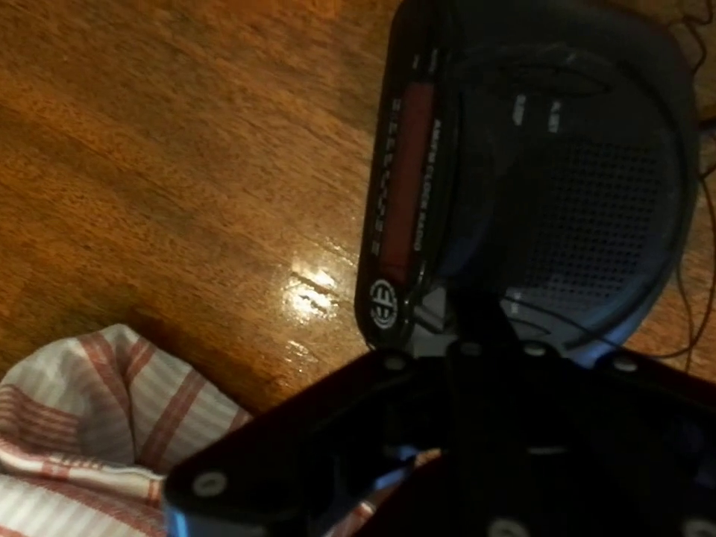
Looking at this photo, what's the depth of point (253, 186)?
About 23.2 cm from the camera.
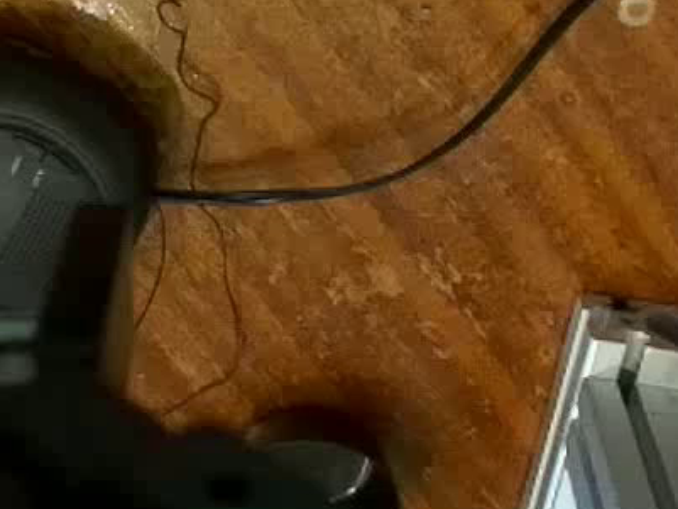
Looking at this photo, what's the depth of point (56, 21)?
About 52.9 cm from the camera.
